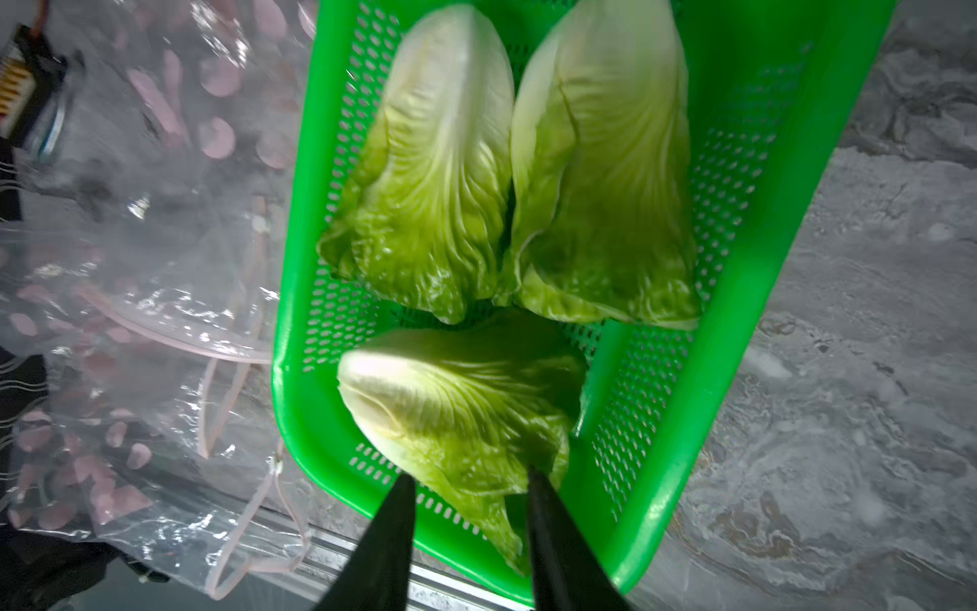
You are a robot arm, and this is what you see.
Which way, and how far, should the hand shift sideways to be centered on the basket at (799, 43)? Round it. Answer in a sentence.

The left/right gap between the gripper fingers and the basket measures 14 cm to the right.

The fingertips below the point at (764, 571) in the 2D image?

No.

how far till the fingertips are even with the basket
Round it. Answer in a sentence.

In the pointing direction, the distance still to close between the jaws and the basket is 12 cm.

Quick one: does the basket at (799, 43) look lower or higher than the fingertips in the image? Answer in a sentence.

The basket at (799, 43) is higher in the image.

